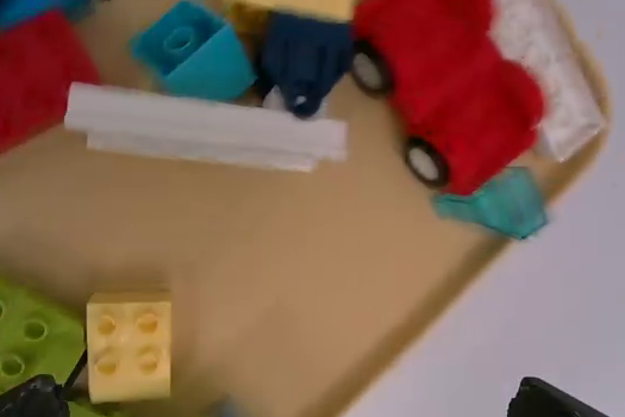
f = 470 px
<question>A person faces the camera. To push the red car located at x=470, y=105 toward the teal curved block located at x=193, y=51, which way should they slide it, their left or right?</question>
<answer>right</answer>
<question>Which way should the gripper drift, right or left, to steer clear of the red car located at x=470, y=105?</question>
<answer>left</answer>
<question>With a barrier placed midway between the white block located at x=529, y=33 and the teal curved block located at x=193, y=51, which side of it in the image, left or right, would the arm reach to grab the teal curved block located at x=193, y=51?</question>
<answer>left</answer>
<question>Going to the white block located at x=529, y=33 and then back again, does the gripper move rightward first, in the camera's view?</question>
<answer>yes</answer>
